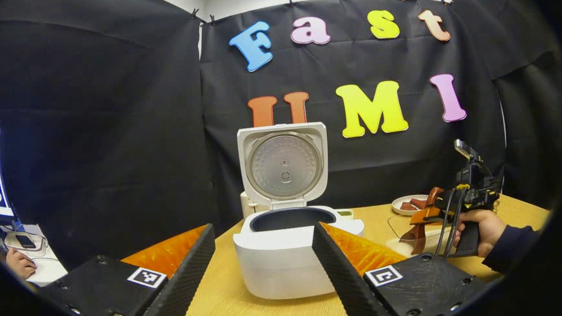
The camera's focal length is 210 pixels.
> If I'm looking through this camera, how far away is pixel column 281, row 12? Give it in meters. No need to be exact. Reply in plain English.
The camera is separated from pixel column 281, row 12 by 0.96 meters.
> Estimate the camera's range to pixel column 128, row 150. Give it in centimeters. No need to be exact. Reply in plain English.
Pixel column 128, row 150 sits 66 centimeters from the camera.
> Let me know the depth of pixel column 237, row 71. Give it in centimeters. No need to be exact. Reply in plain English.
Seen from the camera, pixel column 237, row 71 lies at a depth of 103 centimeters.
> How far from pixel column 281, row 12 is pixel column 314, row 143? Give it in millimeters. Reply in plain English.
The real-world distance between pixel column 314, row 143 and pixel column 281, row 12 is approximately 1041 millimeters.
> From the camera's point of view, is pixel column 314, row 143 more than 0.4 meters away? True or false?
true
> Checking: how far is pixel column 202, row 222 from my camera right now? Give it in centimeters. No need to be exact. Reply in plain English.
In this image, the depth of pixel column 202, row 222 is roughly 94 centimeters.
